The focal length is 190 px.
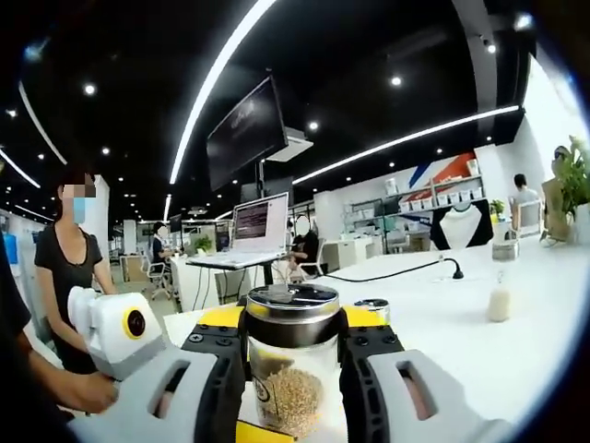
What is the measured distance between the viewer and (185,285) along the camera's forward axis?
5.520 feet

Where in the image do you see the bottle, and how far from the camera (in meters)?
(290, 369), 0.077 meters

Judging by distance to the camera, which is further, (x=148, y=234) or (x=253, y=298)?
(x=148, y=234)

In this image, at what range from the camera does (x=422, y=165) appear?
14.061ft

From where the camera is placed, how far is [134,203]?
4.90m

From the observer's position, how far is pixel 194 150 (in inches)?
139.58

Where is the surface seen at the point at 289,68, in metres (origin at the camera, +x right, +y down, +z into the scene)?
(-0.056, -2.029, 2.008)

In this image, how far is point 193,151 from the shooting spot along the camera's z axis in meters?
3.56

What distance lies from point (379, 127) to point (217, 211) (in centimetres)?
507.1

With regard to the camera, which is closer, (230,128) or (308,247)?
(230,128)

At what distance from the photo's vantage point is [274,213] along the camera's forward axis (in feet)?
2.63

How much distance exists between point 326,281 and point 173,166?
3889 millimetres

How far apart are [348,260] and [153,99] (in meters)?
4.21

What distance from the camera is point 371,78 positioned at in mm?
2119

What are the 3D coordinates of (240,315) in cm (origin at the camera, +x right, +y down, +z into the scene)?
(-2.8, 5.0, 9.3)

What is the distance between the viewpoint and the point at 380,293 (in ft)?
1.49

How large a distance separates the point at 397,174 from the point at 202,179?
545.7cm

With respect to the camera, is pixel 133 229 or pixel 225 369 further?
pixel 133 229
